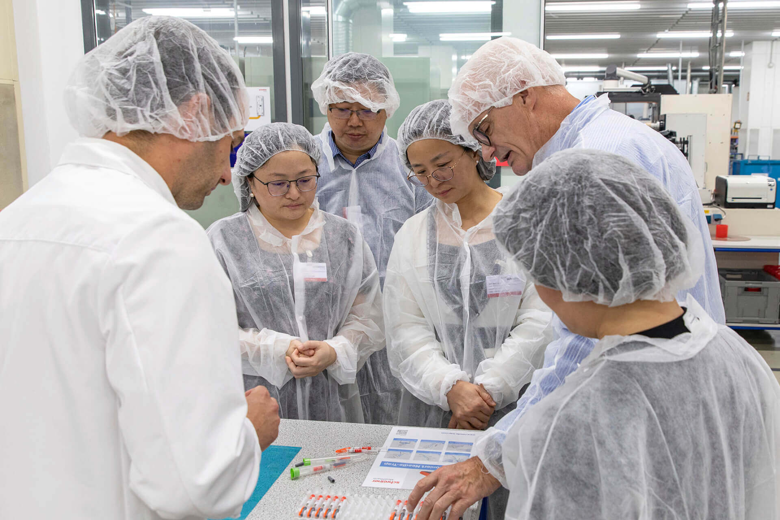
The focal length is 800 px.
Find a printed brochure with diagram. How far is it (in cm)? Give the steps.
Location: (417, 454)
Edge pixels: (362, 482), (481, 431)
Span in pixels = √((481 − 362)² + (482 − 431)²) = 129 px
Real span ≈ 26.2 cm
Depth = focal length × real span / span in pixels = 800 × 26.2 / 129 = 162.5 cm
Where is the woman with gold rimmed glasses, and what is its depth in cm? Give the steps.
Location: (456, 289)
Edge pixels: (437, 102), (472, 427)
Span in pixels = √((472 − 437)² + (427 − 102)²) = 327 px
Real span ≈ 76.2 cm
Depth = focal length × real span / span in pixels = 800 × 76.2 / 327 = 186.4 cm
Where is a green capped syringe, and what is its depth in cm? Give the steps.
Location: (318, 468)
Edge pixels: (290, 474), (356, 460)
Span in pixels = √((356 − 290)² + (474 − 460)²) = 67 px
Real span ≈ 13.3 cm
Depth = focal length × real span / span in pixels = 800 × 13.3 / 67 = 158.8 cm
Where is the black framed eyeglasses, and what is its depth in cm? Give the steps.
Location: (286, 185)
Edge pixels: (253, 178), (316, 183)
Span in pixels = √((316 − 253)² + (183 − 178)²) = 63 px
Real span ≈ 15.5 cm
Depth = focal length × real span / span in pixels = 800 × 15.5 / 63 = 196.8 cm
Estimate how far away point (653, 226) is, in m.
1.13
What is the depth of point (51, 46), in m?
2.71
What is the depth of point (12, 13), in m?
2.57
